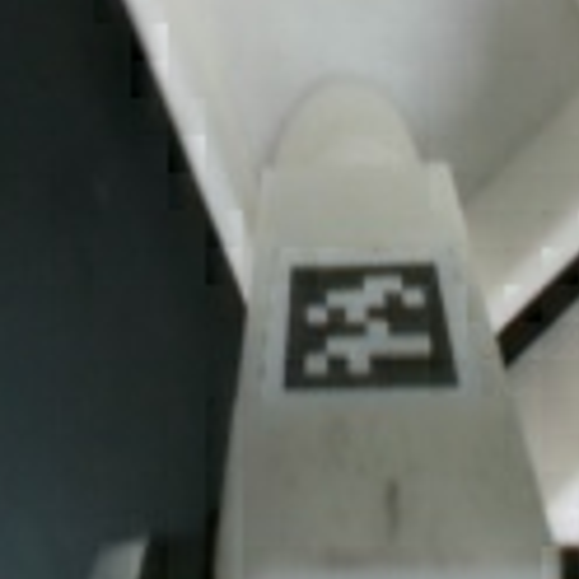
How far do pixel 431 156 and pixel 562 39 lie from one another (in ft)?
0.097

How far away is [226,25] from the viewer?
0.144 m

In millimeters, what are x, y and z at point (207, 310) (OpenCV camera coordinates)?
(-17, 2, 158)

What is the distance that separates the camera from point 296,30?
0.145 m

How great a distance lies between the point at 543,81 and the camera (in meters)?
0.148

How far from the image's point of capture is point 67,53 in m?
0.145

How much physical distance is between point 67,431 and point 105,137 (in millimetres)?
38

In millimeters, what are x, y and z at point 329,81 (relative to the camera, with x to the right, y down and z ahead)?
(8, -24, 147)

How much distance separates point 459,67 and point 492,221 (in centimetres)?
1.9

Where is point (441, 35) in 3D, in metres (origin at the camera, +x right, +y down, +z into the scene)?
(0.031, -0.029, 0.145)

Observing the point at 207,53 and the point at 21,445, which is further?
the point at 21,445

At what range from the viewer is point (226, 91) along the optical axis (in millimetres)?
147

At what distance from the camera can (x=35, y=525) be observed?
16.7 centimetres

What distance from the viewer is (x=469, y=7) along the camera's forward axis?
0.144m

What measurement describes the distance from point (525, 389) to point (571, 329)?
0.013m

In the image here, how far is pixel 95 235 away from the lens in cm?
15.3

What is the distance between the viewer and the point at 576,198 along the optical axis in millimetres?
128

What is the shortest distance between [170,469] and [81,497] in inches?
0.77
